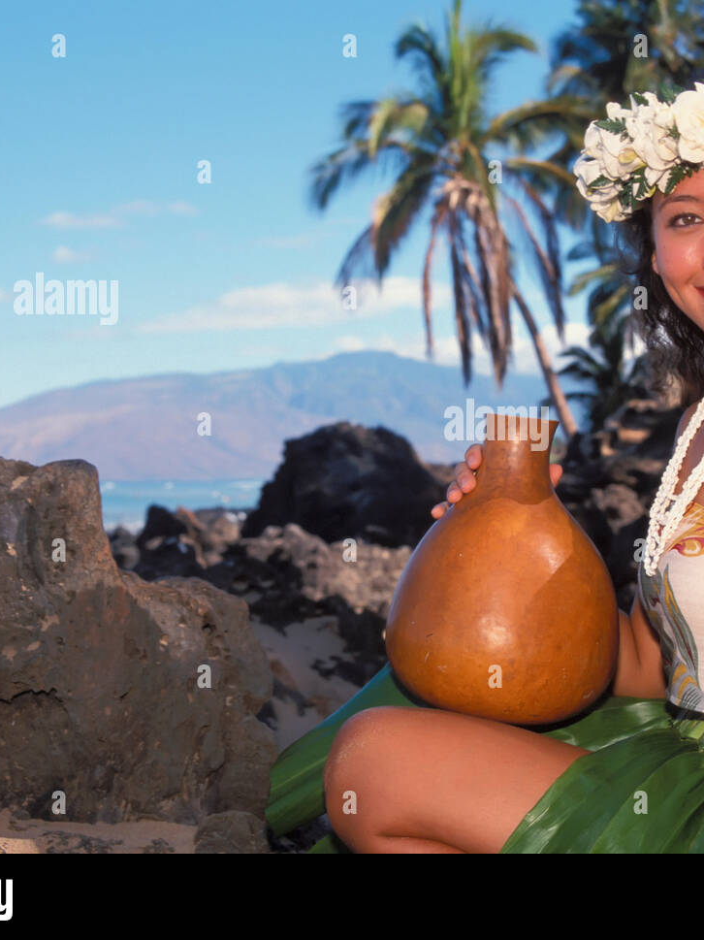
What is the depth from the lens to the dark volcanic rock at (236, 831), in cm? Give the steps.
Edges: (195, 834), (266, 833)
Actual size parallel to the image plane ~ 20.2 cm
Apparent size = sqrt((266 - 195)**2 + (834 - 833)**2) = 71 px
Focal length ~ 1110 px
Depth = focal length * actual size / apparent size = 1110 * 20.2 / 71 = 315.8 cm
